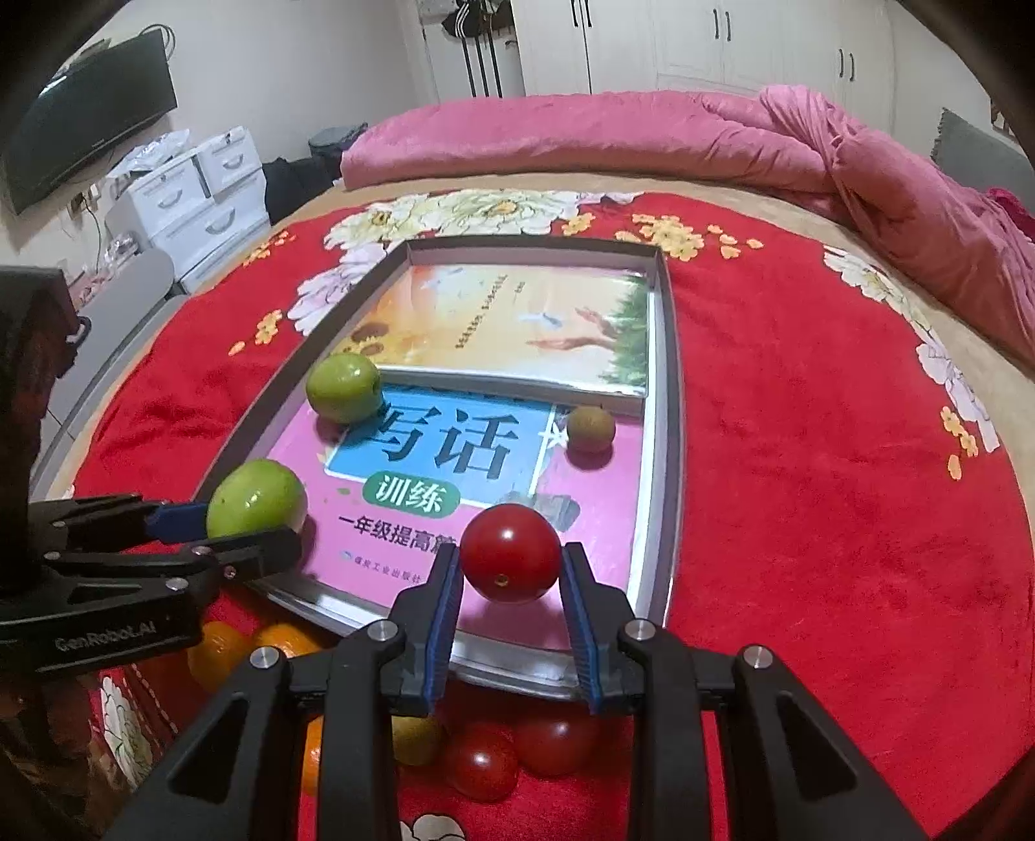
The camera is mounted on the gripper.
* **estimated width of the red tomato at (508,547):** 2.9 cm
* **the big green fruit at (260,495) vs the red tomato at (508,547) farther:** the big green fruit
